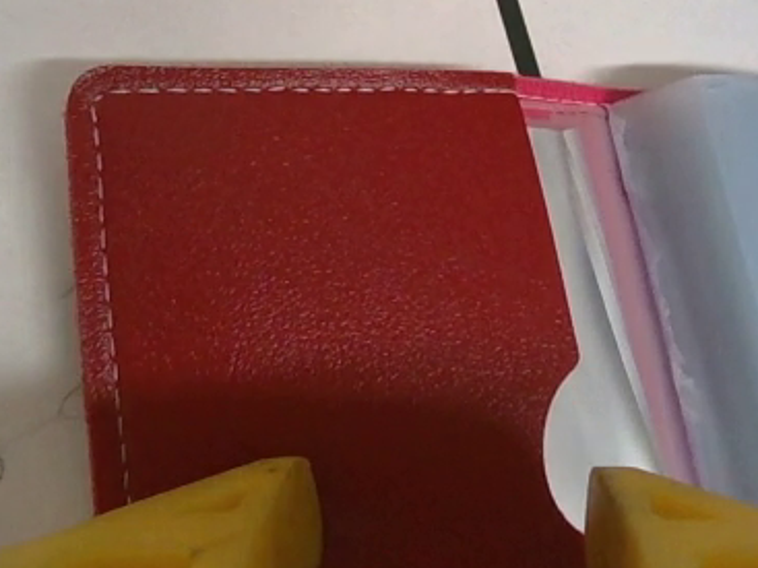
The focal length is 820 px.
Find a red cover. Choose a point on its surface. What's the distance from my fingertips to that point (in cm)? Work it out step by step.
Where the fingertips would meet: pixel (448, 504), depth: about 9.4 cm
Red cover: pixel (314, 242), depth: about 10.2 cm
Ahead = object depth - fingertip depth = 10.2 - 9.4 = 0.8 cm
Right of the fingertips: about -1.6 cm
Down from the fingertips: about -3.0 cm
Distance = sqrt(ahead^2 + right^2 + down^2) = sqrt(0.8^2 + (-1.6)^2 + (-3.0)^2) = 3.5 cm
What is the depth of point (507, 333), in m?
0.107
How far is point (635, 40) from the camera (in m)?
0.138
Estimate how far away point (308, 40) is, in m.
0.117
